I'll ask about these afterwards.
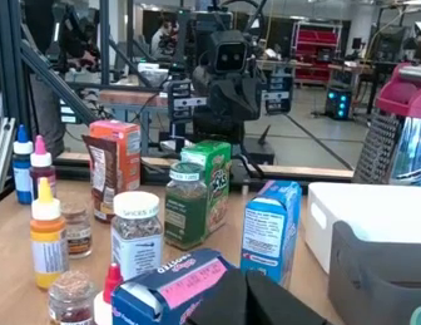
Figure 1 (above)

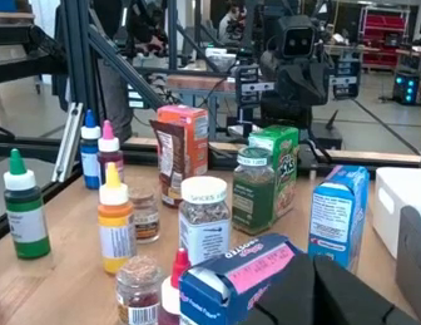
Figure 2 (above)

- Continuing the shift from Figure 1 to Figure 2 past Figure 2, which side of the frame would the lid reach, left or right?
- right
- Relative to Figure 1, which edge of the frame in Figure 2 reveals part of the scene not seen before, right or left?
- left
